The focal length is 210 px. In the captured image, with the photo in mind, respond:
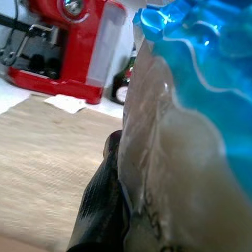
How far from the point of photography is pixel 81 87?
561 mm

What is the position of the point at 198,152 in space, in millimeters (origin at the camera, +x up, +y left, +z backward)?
(-7, -19, -56)

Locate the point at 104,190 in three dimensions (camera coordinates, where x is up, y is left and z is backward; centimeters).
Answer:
(-1.9, 0.6, -6.4)

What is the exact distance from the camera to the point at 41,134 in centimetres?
30.7

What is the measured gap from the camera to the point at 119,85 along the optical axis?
0.62 meters

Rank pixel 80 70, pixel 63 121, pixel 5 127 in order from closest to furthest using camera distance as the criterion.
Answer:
pixel 5 127 < pixel 63 121 < pixel 80 70

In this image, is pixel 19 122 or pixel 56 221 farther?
pixel 19 122

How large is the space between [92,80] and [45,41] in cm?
16.4

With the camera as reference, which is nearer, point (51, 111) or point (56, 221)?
point (56, 221)

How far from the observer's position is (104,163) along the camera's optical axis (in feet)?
0.24

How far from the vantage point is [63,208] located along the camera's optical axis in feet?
0.71

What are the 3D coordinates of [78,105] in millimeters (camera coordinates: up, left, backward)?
(49, 112, -501)

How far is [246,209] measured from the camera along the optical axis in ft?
0.16

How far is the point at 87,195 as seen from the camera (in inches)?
2.53

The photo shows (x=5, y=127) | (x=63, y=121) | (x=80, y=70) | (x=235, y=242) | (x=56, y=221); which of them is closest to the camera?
(x=235, y=242)

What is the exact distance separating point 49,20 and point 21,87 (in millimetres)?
183

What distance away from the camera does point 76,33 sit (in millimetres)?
521

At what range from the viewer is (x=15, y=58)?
56.6cm

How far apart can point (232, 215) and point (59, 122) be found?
36.1 centimetres

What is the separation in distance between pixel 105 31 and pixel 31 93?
0.25 m

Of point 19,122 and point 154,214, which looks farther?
point 19,122

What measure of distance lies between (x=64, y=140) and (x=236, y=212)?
0.933 feet

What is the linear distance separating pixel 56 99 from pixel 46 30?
0.635ft
